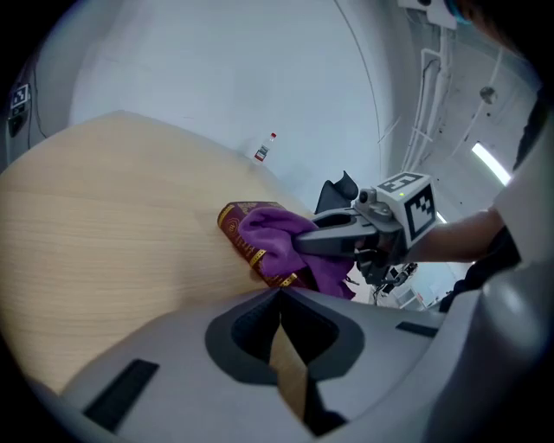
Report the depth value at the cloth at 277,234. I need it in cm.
15.1 cm
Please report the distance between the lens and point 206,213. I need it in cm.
20.8 cm
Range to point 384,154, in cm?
196.5 cm
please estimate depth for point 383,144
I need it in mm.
1699 mm
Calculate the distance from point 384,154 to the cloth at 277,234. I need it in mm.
3072 mm
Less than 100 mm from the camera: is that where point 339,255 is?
No
